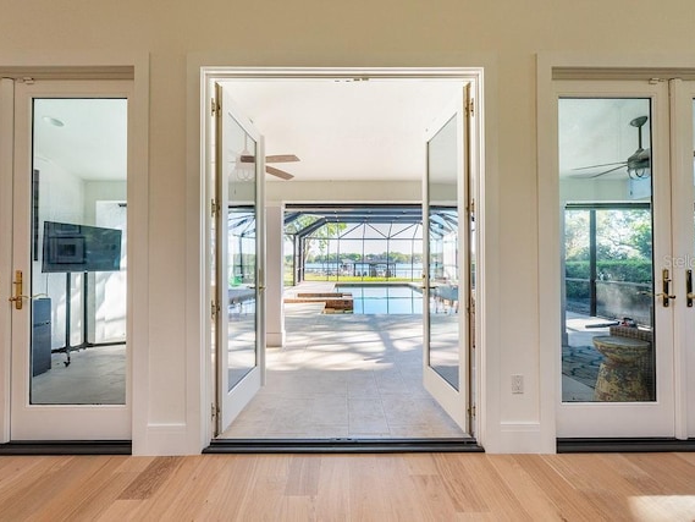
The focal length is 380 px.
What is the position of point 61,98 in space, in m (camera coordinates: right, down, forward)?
(-1.87, -1.06, 2.45)

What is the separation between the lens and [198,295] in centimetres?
233

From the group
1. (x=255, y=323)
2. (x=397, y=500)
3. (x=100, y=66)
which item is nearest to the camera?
(x=397, y=500)

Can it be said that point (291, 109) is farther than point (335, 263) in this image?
No

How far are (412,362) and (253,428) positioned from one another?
7.82 feet

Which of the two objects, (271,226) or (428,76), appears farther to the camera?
(271,226)

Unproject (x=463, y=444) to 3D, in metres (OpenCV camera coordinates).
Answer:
(0.74, 1.16, 2.40)

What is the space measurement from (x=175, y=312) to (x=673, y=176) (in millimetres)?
3318

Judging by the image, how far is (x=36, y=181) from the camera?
2.47 meters

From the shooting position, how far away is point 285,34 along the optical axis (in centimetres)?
234

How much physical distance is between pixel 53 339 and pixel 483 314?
9.56ft

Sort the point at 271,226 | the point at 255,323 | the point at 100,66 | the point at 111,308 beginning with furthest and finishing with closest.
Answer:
the point at 271,226, the point at 255,323, the point at 111,308, the point at 100,66

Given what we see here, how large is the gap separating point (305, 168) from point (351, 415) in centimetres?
374

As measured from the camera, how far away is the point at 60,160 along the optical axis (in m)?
2.55

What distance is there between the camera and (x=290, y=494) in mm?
1933

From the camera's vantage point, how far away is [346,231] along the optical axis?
18.3m

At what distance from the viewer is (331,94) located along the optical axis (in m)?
3.27

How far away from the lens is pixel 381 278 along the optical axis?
62.8 feet

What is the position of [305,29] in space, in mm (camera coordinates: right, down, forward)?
(-259, -1436, 2340)

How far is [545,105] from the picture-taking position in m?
2.36

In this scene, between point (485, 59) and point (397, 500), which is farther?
point (485, 59)

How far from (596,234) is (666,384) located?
106cm

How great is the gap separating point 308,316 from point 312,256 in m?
10.9
